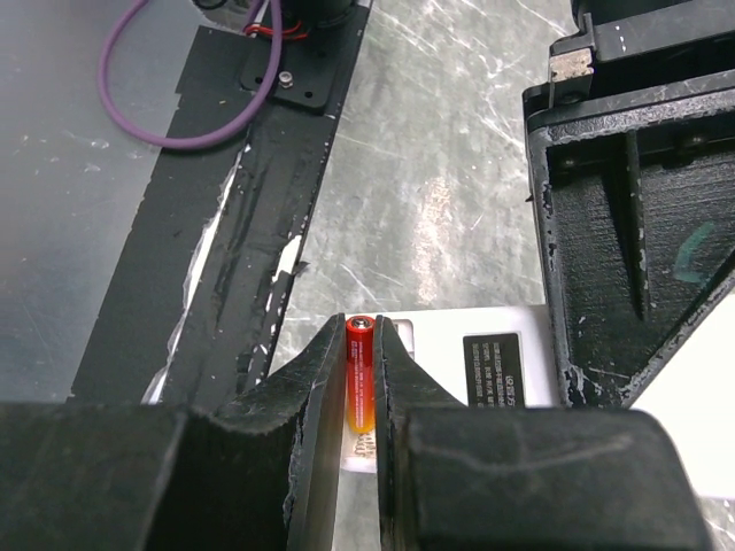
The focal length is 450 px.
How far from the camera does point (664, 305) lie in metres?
0.118

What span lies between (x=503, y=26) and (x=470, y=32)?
35 millimetres

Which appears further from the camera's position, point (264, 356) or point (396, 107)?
point (396, 107)

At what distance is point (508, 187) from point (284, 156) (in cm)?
18.5

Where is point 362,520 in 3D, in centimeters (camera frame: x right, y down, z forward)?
(-0.9, 16.6, 30.1)

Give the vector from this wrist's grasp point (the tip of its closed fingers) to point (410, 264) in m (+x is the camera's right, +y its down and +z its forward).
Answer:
(0.032, -0.025, 0.199)

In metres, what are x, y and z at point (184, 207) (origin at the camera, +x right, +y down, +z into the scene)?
(-0.140, -0.048, 0.328)

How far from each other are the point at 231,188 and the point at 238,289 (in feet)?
0.253

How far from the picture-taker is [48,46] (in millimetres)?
341

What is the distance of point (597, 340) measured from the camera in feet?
0.403

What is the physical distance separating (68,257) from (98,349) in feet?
0.223

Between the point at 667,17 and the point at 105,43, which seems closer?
the point at 667,17

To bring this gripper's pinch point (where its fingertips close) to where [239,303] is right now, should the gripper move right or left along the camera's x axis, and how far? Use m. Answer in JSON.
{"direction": "left", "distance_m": 0.092}

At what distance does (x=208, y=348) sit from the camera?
310 millimetres

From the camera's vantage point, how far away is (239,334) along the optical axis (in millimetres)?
316

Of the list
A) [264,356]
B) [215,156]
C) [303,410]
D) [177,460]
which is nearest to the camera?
[177,460]

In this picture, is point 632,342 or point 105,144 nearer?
point 632,342

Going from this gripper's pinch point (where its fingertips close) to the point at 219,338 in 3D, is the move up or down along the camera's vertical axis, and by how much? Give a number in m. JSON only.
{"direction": "down", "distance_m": 0.027}

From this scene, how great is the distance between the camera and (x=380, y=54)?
15.33 inches

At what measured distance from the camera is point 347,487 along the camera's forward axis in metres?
0.304

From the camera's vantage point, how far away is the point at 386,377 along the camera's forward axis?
0.094m

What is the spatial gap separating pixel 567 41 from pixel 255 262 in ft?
0.863

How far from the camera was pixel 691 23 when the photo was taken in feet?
0.342

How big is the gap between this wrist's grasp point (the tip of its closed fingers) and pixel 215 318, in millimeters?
198

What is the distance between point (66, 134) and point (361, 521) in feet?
1.136

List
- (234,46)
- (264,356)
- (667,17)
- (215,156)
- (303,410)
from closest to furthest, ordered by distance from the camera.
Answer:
(303,410)
(667,17)
(264,356)
(215,156)
(234,46)

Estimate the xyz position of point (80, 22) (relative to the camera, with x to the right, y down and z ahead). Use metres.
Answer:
(-0.231, -0.196, 0.350)
